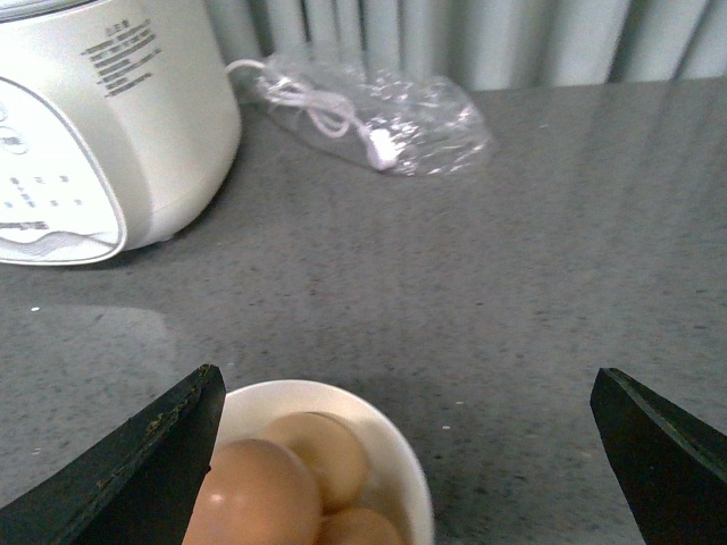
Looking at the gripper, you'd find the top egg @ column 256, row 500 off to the left in this shot.
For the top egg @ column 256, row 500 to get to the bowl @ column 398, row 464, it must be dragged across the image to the right.
